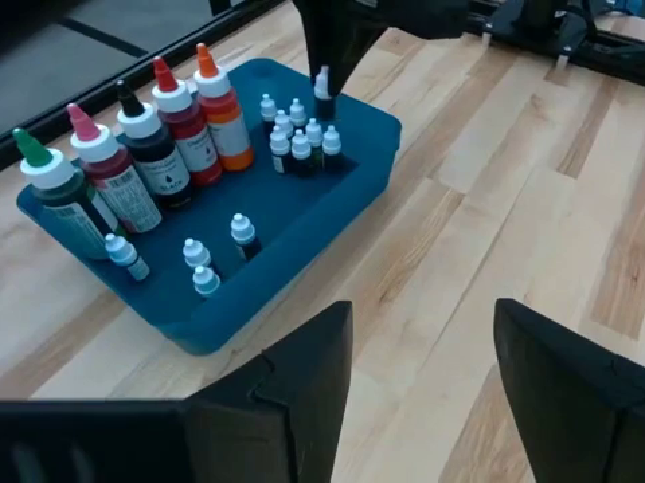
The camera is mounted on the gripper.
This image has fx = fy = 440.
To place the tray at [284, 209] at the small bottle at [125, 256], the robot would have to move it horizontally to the left in the image.
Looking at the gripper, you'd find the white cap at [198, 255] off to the left in this shot.
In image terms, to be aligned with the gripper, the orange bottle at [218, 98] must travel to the right.
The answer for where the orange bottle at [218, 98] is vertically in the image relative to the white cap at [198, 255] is up.
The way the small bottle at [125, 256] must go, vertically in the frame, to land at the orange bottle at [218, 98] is up.
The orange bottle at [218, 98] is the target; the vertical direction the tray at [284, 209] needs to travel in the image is up.
